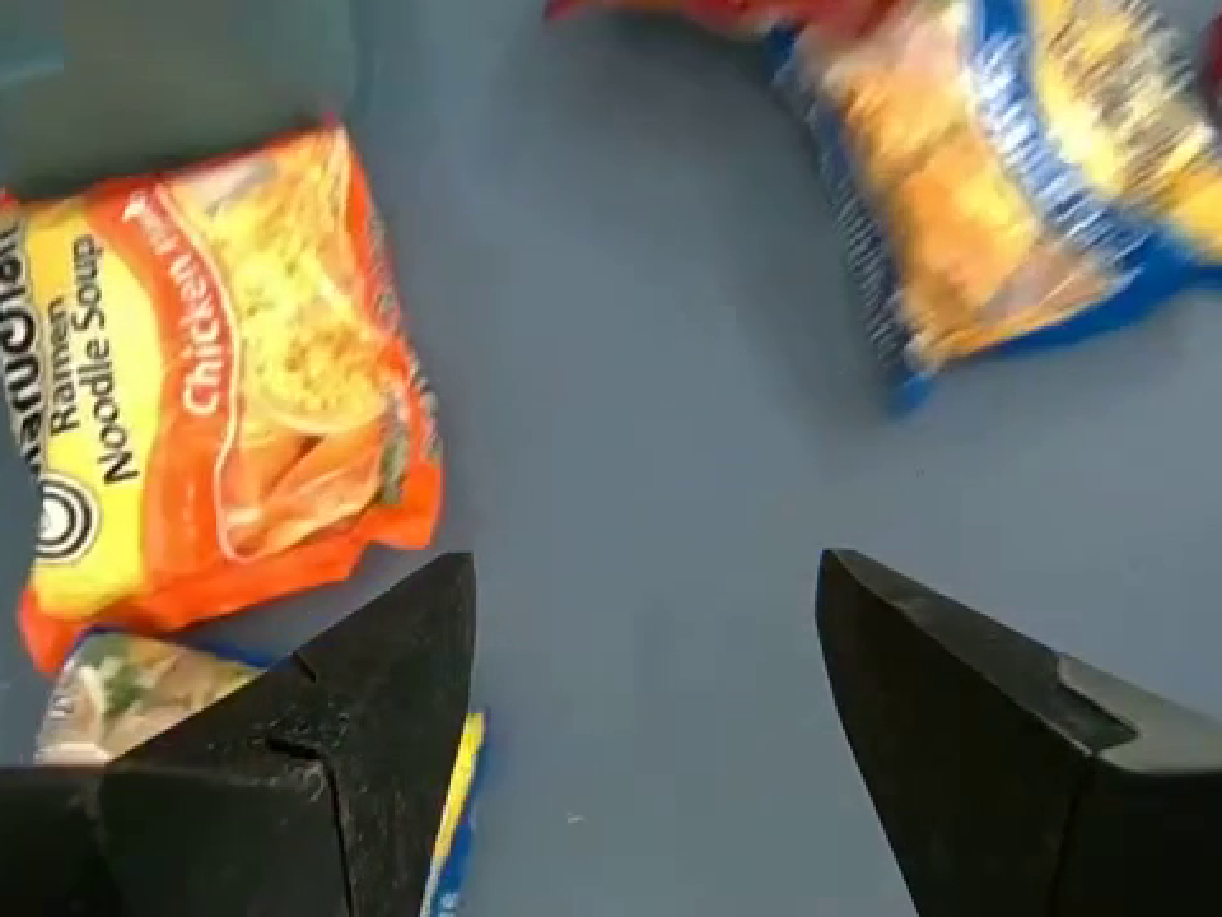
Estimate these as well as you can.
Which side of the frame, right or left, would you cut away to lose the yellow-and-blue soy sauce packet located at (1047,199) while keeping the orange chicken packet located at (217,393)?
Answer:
right
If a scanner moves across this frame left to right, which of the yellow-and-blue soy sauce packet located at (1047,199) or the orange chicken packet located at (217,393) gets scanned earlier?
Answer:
the orange chicken packet
